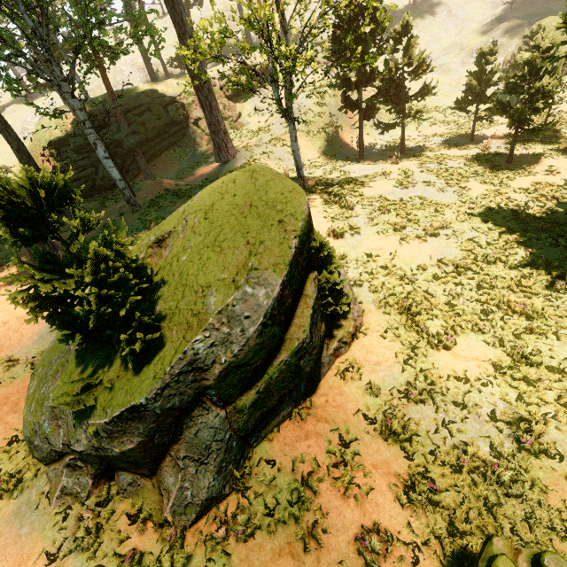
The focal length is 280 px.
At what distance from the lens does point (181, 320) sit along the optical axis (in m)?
5.61

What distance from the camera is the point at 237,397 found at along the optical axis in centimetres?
590

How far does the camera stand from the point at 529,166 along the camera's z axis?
55.3 ft

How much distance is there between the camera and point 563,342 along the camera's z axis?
7648 millimetres

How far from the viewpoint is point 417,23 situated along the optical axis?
5012cm

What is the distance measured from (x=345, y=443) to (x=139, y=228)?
17.0 meters

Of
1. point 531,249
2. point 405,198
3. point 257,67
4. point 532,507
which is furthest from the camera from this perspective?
point 257,67

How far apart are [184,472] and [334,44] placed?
2705 cm

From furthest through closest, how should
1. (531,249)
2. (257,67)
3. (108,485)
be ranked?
(257,67)
(531,249)
(108,485)

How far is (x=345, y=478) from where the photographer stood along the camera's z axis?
5.83 meters

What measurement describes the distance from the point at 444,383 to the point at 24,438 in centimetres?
1173

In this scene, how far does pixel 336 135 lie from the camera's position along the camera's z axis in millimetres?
26906

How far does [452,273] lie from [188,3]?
168 ft

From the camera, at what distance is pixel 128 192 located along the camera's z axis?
19812mm

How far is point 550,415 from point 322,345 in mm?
5242

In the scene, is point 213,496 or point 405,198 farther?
point 405,198

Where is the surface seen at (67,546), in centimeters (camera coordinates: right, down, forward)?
(-438, 534, 576)

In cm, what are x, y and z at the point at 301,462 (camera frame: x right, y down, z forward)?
(40, 399, 631)

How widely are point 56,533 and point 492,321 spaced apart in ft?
40.2

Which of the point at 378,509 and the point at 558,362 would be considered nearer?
the point at 378,509

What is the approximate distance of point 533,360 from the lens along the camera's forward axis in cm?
712

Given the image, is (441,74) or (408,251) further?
(441,74)

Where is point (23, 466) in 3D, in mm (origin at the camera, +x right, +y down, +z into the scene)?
(-6850, 4820, 7469)
